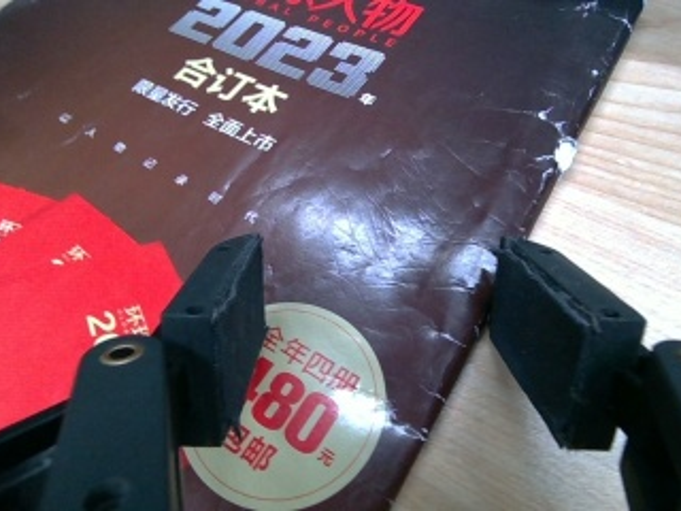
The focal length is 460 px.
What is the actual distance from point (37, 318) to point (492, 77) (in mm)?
144

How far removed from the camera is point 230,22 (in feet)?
0.549

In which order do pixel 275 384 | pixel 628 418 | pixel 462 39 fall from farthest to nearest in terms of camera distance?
1. pixel 462 39
2. pixel 275 384
3. pixel 628 418

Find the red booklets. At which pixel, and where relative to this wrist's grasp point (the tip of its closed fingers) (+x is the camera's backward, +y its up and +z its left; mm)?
[7, 297], offset (-5, -4, 94)

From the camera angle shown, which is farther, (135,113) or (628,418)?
(135,113)

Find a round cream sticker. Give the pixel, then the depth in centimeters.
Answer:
(305, 409), 10.1 centimeters

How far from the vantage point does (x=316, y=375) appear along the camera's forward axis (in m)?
0.104

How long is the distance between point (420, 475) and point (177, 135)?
0.383 ft

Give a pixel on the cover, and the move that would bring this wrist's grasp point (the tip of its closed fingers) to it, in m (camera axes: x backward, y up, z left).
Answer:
(347, 192), offset (-0.015, 0.024, 0.007)

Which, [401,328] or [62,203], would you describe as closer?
[401,328]

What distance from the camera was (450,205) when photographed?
0.122 meters

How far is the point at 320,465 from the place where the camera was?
95mm

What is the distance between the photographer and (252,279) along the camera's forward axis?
87mm

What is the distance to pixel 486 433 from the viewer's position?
0.098 meters

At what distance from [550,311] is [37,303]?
0.119m

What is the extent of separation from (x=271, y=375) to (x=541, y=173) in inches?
3.45

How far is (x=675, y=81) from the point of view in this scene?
0.140 m

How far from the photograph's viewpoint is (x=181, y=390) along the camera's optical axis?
7.0cm

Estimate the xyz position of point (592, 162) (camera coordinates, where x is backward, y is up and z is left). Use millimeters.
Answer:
(-129, 26, -70)

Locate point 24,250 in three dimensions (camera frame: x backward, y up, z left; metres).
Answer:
(-0.125, 0.001, 0.086)
